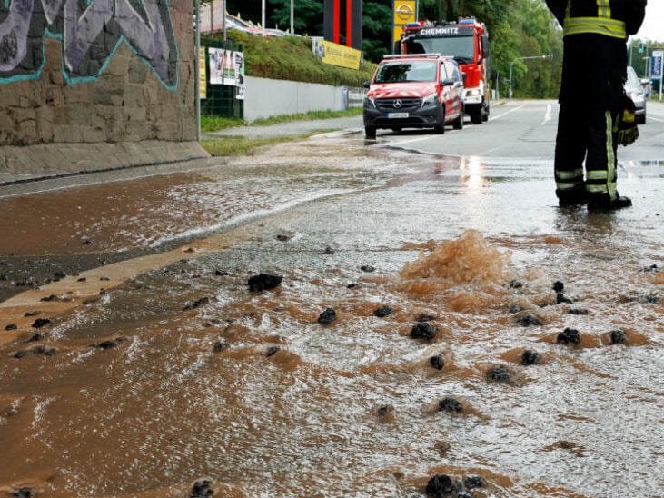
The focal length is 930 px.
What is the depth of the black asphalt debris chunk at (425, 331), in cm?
372.5
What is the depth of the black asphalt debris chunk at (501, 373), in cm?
323.0
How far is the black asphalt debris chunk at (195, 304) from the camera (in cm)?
433.2
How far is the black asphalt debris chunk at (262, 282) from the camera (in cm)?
466.4
